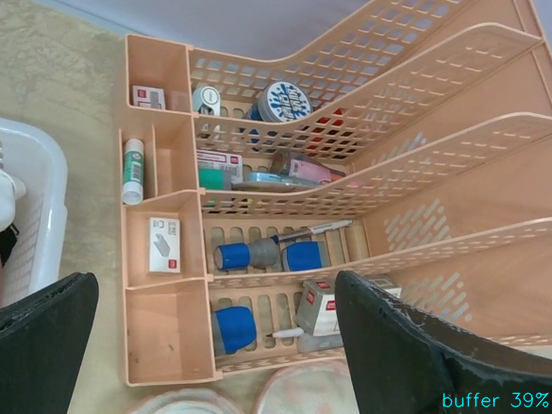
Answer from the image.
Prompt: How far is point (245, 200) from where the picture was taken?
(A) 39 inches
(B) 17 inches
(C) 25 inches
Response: B

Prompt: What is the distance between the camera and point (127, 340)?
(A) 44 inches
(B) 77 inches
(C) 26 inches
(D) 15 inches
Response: D

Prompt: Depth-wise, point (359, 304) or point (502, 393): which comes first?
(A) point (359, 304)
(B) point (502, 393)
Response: B

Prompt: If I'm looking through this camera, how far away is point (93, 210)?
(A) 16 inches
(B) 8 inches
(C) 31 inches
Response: A

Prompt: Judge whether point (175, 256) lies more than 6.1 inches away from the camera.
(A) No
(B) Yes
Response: B

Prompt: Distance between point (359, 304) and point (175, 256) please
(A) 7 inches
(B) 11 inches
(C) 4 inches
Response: B

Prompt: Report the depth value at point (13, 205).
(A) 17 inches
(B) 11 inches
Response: B

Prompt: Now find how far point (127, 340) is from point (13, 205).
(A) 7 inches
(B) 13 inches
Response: A

